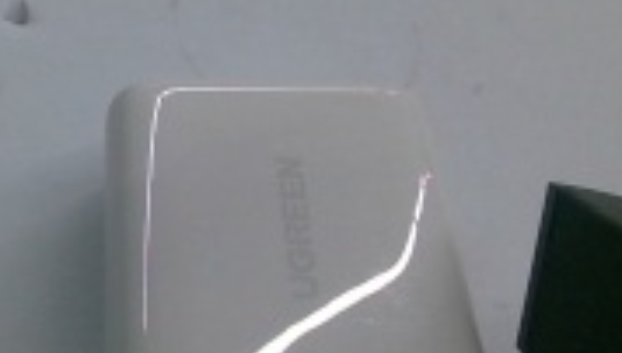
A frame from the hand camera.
camera to the white plug-in charger seen at (x=288, y=270) distance pls
Measure in cm.
Answer: Approx. 9.6cm
depth of point (x=574, y=50) relative to point (x=57, y=305), how much more
Measure in cm.
Answer: Approx. 5.8cm
what depth is point (x=375, y=155) at
Measure in cm.
Answer: Approx. 10.9cm
In this picture, how far from the camera is point (x=309, y=8) in cm?
Answer: Approx. 16.0cm
Which is farther from the spot the photo was taken from, point (x=127, y=249) or point (x=85, y=127)?
Answer: Point (x=85, y=127)
Estimate how far the white plug-in charger seen at (x=288, y=270) lies from point (x=375, y=155) in the physical scene. Measure in cm.
Answer: Approx. 2.2cm
